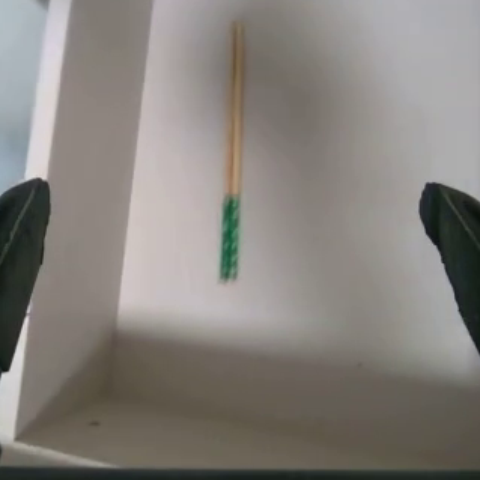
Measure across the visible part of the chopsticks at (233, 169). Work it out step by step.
True size ~ 22.6 cm
Opposite edges: (228, 282), (240, 25)
Size in the image = sqrt((240 - 228)**2 + (282 - 25)**2) = 257 px
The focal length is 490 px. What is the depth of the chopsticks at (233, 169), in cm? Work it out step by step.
Distance from the camera = focal length * true size / size in the image = 490 * 22.6 / 257 = 43.1 cm
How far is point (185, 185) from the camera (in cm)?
44.3
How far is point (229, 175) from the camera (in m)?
0.432
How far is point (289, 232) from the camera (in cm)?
41.6
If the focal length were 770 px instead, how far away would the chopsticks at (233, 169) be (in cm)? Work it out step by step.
Distance from the camera = focal length * true size / size in the image = 770 * 22.6 / 257 = 67.7 cm
